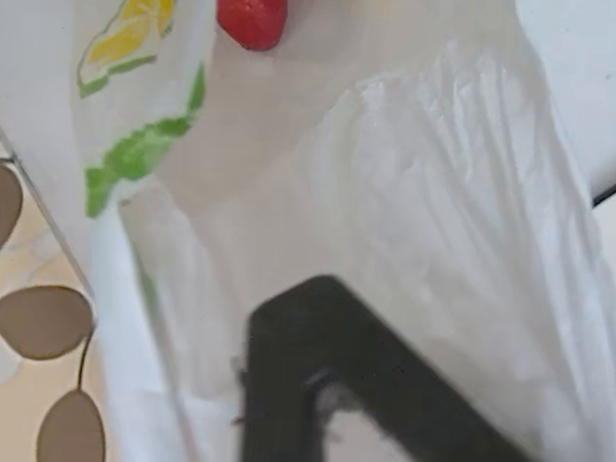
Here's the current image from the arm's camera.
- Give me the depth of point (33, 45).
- ~20.4 inches
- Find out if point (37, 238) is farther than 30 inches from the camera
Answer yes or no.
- no
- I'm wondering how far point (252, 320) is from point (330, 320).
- ~0.5 inches
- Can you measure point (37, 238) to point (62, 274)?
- ~1.6 inches
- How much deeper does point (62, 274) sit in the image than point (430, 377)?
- ~21.9 inches
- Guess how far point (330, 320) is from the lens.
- ~3.7 inches
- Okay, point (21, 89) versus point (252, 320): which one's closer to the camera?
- point (252, 320)
